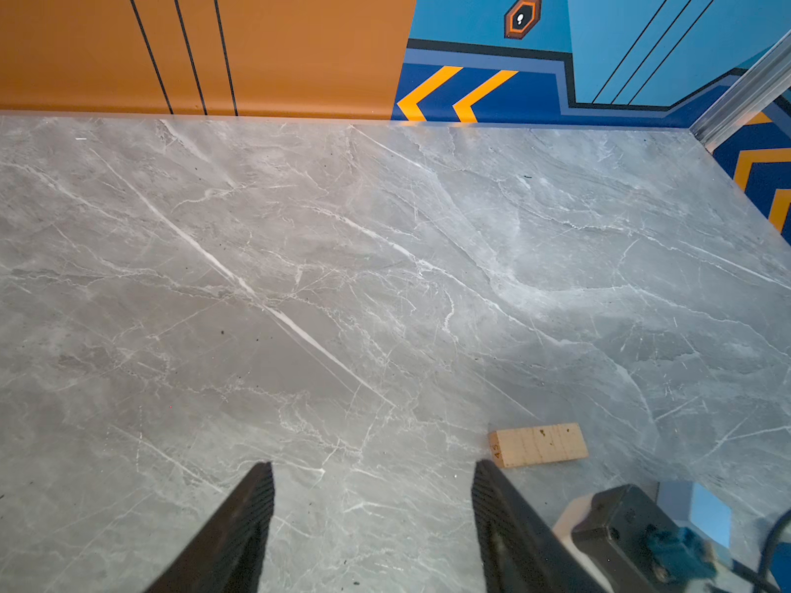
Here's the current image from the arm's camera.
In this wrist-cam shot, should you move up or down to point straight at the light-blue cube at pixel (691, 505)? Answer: down
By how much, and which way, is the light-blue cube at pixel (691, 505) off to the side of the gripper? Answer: right 23.5 cm
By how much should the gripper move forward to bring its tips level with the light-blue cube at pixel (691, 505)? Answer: 8.8 cm
